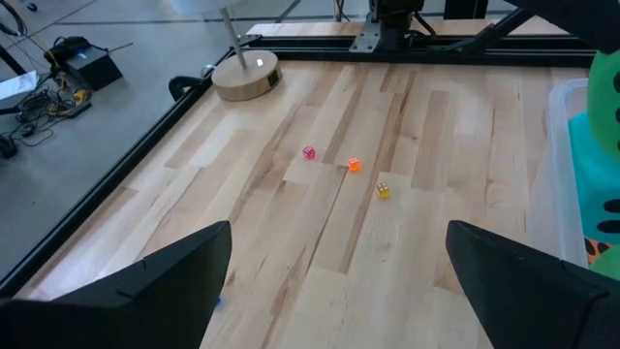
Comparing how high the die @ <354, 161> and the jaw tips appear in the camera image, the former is higher.
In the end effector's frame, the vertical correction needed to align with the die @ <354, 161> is 7.5 centimeters down.
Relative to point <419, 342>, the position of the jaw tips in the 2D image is higher.
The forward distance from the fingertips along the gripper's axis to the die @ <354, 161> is 32.8 centimeters.
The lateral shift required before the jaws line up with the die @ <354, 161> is 4.7 centimeters right.
